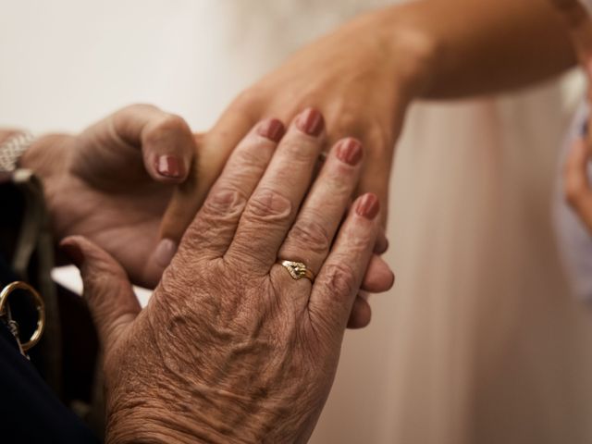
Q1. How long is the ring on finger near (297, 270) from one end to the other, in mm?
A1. around 19 millimeters

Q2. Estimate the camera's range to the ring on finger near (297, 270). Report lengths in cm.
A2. around 45.9 centimeters

